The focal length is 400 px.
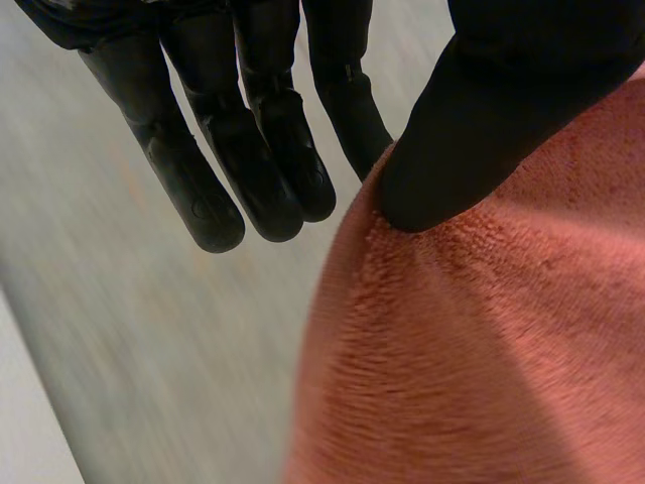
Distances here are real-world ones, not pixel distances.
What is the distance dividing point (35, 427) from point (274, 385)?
324mm

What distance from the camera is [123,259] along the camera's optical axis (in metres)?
0.579

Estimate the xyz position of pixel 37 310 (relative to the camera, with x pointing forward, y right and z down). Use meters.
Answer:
(0.559, -0.407, 0.092)

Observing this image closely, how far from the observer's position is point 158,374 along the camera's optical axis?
0.564m

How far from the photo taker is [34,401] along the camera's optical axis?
0.539 m

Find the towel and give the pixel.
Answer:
[485,352]

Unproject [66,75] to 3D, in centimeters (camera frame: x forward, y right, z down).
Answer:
(60.2, -39.5, -26.1)

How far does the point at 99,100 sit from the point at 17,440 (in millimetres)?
489

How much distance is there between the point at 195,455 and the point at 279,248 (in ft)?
1.042

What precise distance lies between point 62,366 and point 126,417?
0.379ft

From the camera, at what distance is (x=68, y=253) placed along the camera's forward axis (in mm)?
572

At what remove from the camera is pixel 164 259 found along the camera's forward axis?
0.585m

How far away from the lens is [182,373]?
56.7 centimetres

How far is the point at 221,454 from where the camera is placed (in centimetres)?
55.9

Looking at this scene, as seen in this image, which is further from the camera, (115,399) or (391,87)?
(391,87)

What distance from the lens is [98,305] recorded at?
22.35 inches

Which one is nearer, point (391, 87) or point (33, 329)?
point (33, 329)
